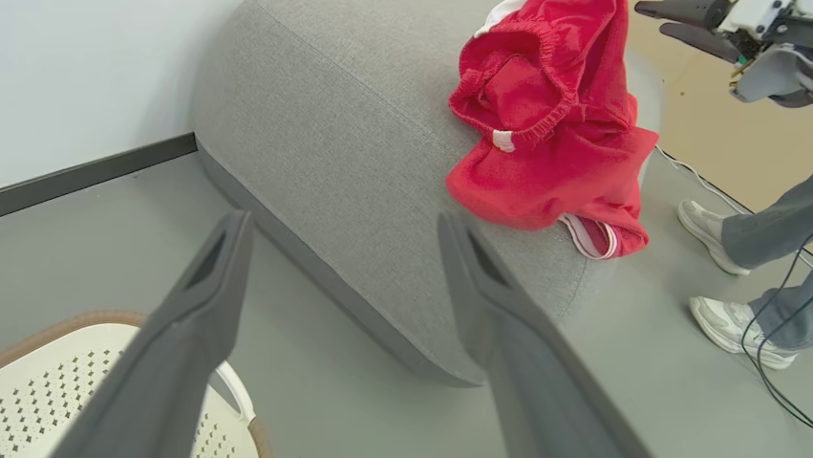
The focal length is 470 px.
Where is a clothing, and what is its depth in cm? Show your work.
Pixel: (552, 163)
Opposite edges: (451, 95), (635, 104)
Apparent span = √((635 - 451)² + (104 - 95)²) = 184 px
Actual span ≈ 17.0 cm
Depth = focal length × actual span / apparent span = 470 × 17.0 / 184 = 43.4 cm
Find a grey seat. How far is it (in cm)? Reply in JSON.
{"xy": [336, 140], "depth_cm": 52.5}
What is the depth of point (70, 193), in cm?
65.0
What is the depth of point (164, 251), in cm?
64.0
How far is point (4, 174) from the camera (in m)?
0.552
